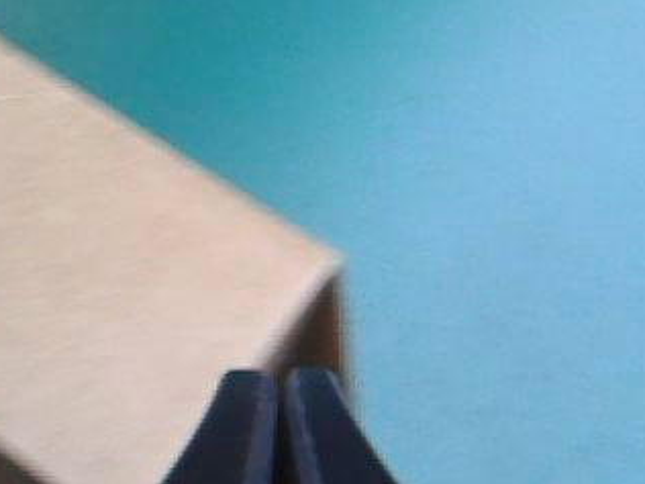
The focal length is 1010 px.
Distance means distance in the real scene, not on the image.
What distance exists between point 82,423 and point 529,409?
29.3 cm

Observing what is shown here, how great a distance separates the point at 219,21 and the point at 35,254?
31.8 centimetres

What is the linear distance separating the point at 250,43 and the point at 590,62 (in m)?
0.190

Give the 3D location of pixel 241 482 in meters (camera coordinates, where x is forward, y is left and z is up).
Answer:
(0.093, 0.007, -0.022)

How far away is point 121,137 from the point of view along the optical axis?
0.842 ft

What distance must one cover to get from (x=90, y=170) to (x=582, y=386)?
304 mm

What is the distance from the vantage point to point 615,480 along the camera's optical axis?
0.467 meters

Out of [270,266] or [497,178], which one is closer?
[270,266]

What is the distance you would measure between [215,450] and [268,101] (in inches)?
16.77

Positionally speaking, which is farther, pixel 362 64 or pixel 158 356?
pixel 362 64

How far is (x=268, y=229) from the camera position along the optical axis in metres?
0.255

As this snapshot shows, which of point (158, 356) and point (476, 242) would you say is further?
point (476, 242)

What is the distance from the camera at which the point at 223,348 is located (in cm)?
23.8

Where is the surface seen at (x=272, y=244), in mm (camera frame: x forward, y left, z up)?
(253, 13, -1)

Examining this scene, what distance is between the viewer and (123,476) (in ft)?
0.713

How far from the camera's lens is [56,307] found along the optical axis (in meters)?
0.232

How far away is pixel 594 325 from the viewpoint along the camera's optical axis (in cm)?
49.6

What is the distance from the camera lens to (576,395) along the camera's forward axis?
18.89 inches

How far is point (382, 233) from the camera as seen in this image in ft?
1.620

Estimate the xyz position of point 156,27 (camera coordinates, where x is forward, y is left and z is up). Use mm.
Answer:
(520, 87, 113)
